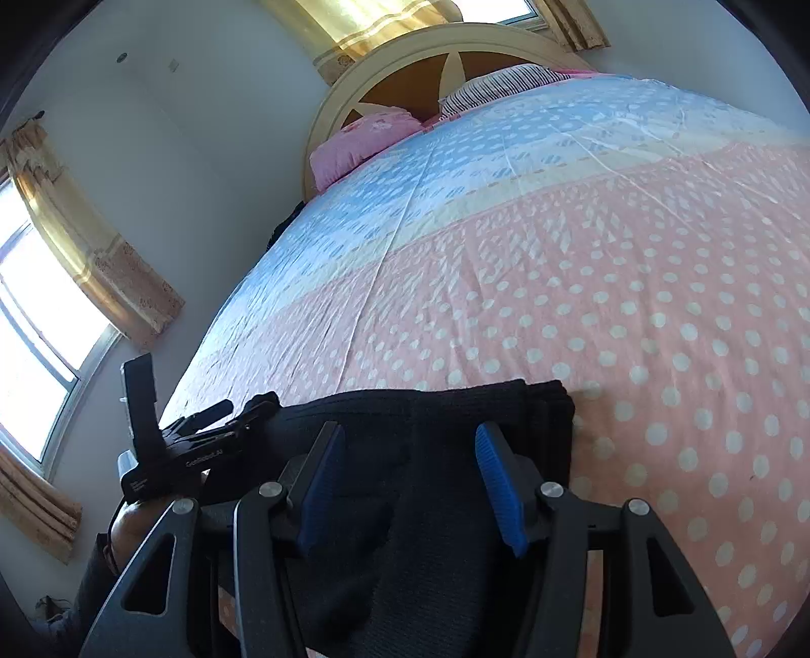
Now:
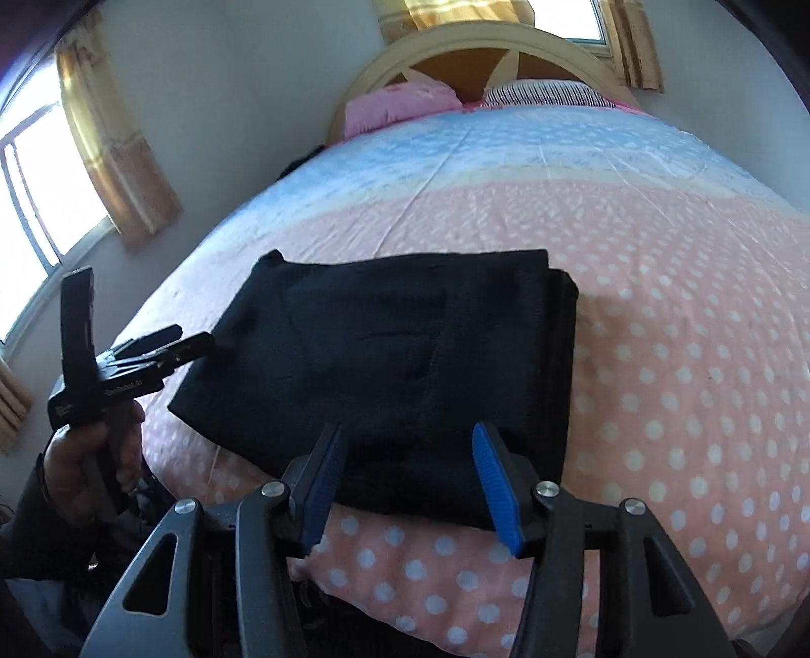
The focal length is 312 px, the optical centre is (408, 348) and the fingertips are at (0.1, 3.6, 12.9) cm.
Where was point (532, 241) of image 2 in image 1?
[513, 310]
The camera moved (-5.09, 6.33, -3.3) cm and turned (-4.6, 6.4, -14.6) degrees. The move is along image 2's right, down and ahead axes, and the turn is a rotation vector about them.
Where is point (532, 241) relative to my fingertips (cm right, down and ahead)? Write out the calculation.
Match in image 1: (513, 310)
Lens distortion: too large to triangulate
Depth ≈ 23.5 cm
Right of the camera ≈ 10.4 cm
Down from the camera ≈ -9.0 cm
From the fingertips = (right, down, depth) - fingertips = (10.4, -9.0, 23.5) - (0.1, 3.6, 12.9) = (10.3, -12.6, 10.6) cm
Would closing now pinch that exact spot? no
